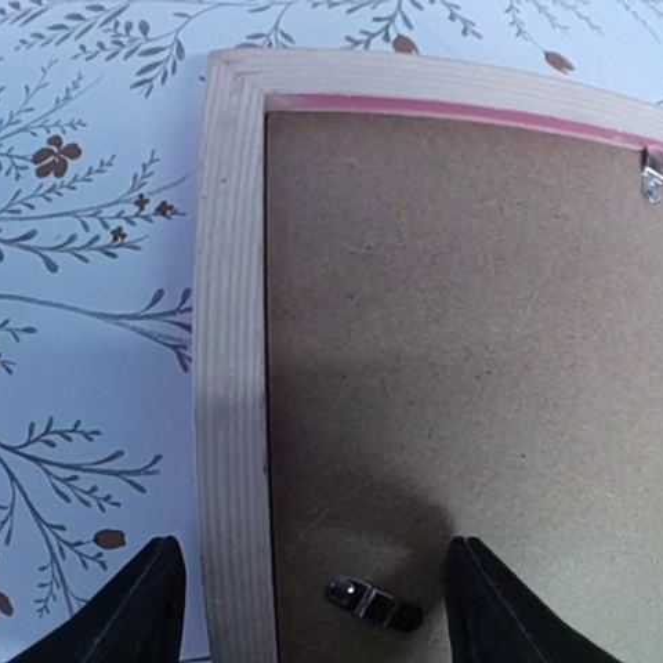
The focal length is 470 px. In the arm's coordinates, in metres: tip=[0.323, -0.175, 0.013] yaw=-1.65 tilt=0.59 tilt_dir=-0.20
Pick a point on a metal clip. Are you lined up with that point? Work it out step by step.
Metal clip: pixel (654, 176)
Going straight down, the gripper lands at: (311, 546)
Offset right in the image ≈ 0.117 m
Offset up in the image ≈ 0.106 m
Image right, in the arm's axes = (cos(yaw), sin(yaw)) = (cos(-1.65), sin(-1.65)) = (-0.079, -0.997)
Image up, in the arm's axes = (-sin(yaw), cos(yaw)) = (0.997, -0.079)
Move = offset right · image right + offset up · image up = 0.117 · (-0.079, -0.997) + 0.106 · (0.997, -0.079) = (0.096, -0.125) m
Goal = tip + move = (0.323, -0.175) + (0.096, -0.125) = (0.419, -0.300) m
Distance to move = √(0.096² + (-0.125)²) = 0.158 m
Lined up (within 0.02 m)? 0.158 ≥ 0.02, so no
